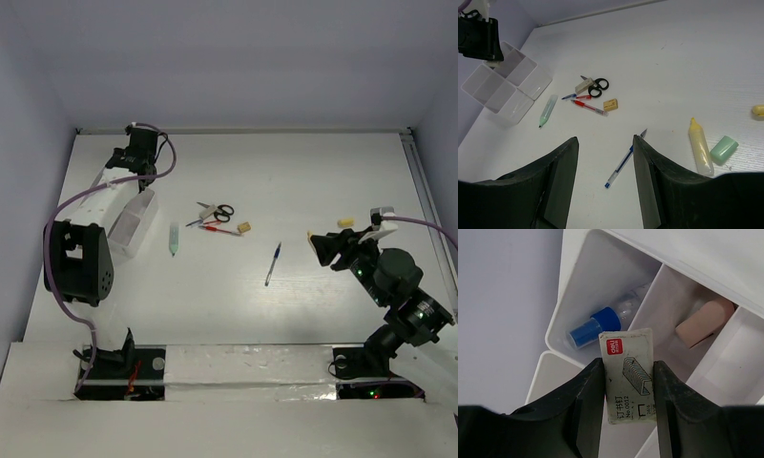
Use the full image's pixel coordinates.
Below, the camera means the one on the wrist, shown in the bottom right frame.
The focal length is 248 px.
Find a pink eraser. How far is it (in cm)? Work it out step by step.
Pixel: (704, 323)
Edges: (697, 310), (716, 332)
Span in pixels = sqrt((716 - 697)^2 + (332 - 310)^2) = 29 px
Physical span: about 2.4 cm
Depth = focal length * physical span / span in pixels = 248 * 2.4 / 29 = 20.5 cm
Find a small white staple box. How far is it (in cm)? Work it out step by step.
Pixel: (626, 351)
Edges: (625, 331), (631, 422)
Span in pixels = sqrt((631 - 625)^2 + (422 - 331)^2) = 91 px
Physical span: about 5.1 cm
Depth = focal length * physical span / span in pixels = 248 * 5.1 / 91 = 13.9 cm
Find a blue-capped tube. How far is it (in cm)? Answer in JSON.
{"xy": [597, 324], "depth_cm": 19.6}
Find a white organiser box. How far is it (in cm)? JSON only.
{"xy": [745, 354], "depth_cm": 23.6}
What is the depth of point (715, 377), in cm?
25.4
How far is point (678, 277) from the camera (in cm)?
17.6
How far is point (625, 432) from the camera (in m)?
0.25
